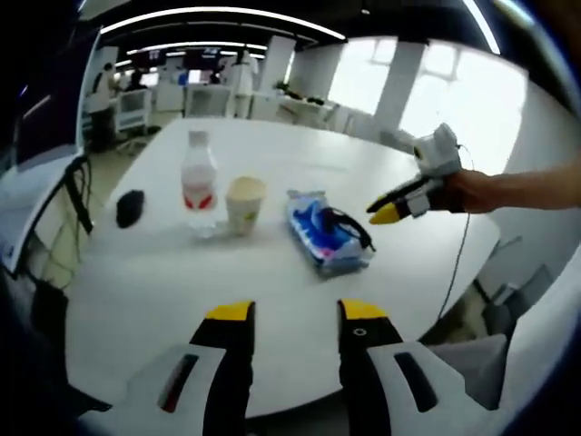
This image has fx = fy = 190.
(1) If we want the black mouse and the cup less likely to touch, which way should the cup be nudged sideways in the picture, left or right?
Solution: Right.
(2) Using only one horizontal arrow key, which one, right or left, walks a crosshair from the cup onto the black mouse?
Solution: Left.
